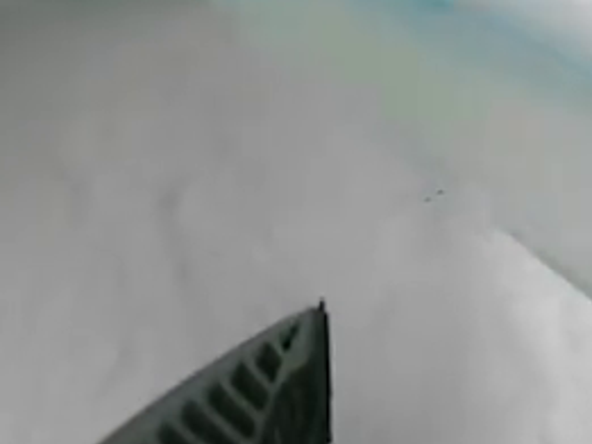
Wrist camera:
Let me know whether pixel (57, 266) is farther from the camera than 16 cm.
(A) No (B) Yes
(B) Yes
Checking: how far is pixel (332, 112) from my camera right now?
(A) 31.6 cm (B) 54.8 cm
(A) 31.6 cm
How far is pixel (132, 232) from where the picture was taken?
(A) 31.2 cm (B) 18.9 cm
(A) 31.2 cm
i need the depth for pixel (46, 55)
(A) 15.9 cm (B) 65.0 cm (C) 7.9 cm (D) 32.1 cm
(D) 32.1 cm
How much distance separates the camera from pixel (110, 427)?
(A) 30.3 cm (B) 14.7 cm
(A) 30.3 cm
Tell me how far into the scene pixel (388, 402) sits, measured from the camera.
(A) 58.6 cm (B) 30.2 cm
(B) 30.2 cm
